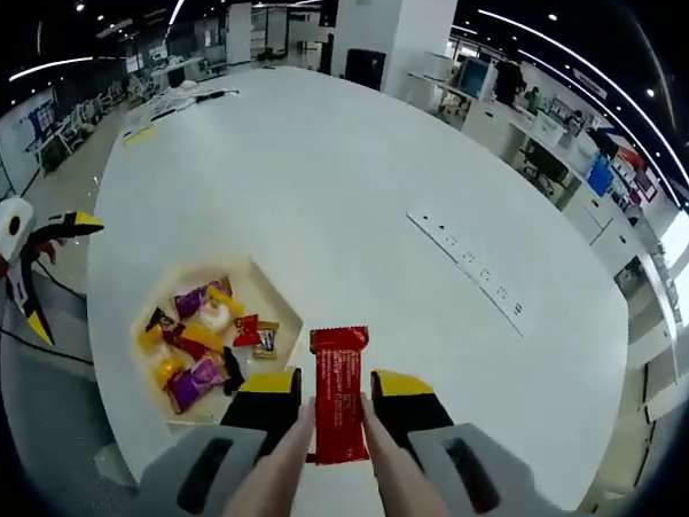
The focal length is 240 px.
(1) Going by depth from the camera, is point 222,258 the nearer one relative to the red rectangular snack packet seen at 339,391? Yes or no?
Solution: No
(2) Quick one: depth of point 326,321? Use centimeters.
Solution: 28.1 cm
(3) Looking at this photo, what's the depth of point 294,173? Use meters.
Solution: 0.448 m
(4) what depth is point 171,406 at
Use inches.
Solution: 6.9 in
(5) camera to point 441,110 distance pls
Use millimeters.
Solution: 2103 mm
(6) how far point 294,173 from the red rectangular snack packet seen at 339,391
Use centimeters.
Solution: 42.5 cm
